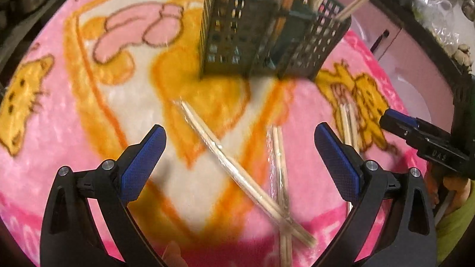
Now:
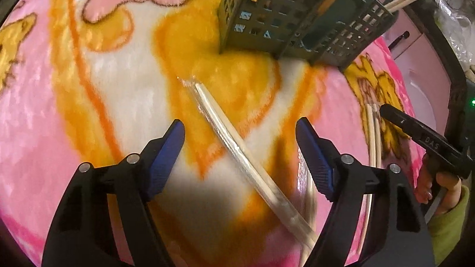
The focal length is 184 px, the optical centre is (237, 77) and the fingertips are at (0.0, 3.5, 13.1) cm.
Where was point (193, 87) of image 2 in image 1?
[180, 105]
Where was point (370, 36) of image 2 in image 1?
[329, 45]
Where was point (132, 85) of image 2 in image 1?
[138, 107]
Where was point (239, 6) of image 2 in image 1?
[206, 43]
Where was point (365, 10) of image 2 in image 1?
[313, 25]
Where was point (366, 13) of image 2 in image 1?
[316, 27]
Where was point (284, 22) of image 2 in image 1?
[245, 49]
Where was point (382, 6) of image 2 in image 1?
[332, 18]
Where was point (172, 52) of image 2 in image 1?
[165, 81]
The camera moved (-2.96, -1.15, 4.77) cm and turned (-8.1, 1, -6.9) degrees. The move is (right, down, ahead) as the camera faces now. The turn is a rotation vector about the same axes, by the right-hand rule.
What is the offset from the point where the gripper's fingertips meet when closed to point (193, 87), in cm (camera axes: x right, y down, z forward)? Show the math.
Same point in image 1: (180, 105)
Lens distortion: too large to triangulate
Depth ≈ 13.5 cm
Right of the camera = (x − centre x) × depth ÷ focal length = (193 − 237) × 13.5 ÷ 184 = -3.2 cm
Down from the camera = (y − centre y) × depth ÷ focal length = (87 − 77) × 13.5 ÷ 184 = 0.7 cm
From the fingertips = (right, down, depth) − fingertips = (-3.2, 0.7, 13.5) − (0.0, 3.5, 13.1) = (-3.2, -2.8, 0.4) cm
Between the fingers? no
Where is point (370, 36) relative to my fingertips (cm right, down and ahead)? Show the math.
Same point in image 1: (329, 45)
Lens distortion: too large to triangulate
Depth ≈ 17.0 cm
Right of the camera ≈ 15.6 cm
Down from the camera ≈ -4.8 cm
From the fingertips = (right, down, depth) − fingertips = (15.6, -4.8, 17.0) − (0.0, 3.5, 13.1) = (15.6, -8.3, 3.9) cm
Between the fingers? no
